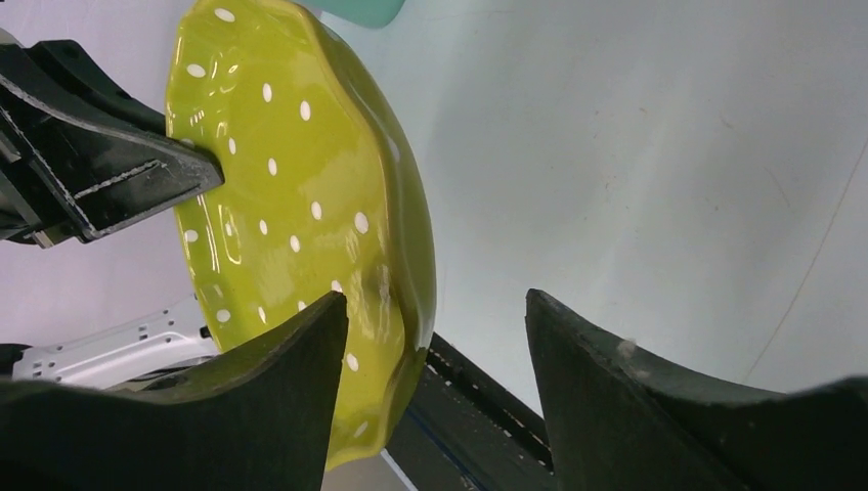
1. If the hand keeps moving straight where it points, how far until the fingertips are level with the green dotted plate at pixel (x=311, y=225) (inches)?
around 1.4 in
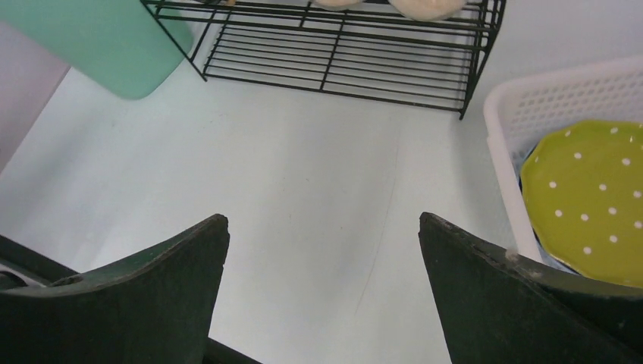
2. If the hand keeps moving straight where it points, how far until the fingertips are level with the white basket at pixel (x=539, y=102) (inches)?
around 8.8 in
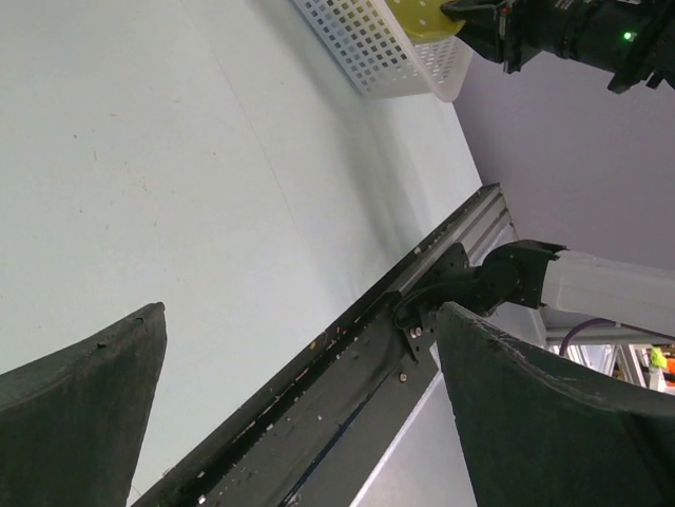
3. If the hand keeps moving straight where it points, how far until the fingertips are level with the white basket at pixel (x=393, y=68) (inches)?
around 15.1 in
